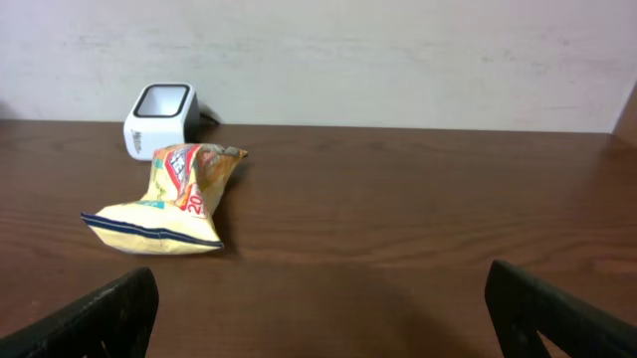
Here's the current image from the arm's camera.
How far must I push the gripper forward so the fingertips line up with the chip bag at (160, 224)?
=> 0.173 metres
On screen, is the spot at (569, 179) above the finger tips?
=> yes
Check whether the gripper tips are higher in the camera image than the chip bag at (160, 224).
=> no
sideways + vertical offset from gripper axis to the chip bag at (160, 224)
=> left 0.140 metres; down 0.087 metres
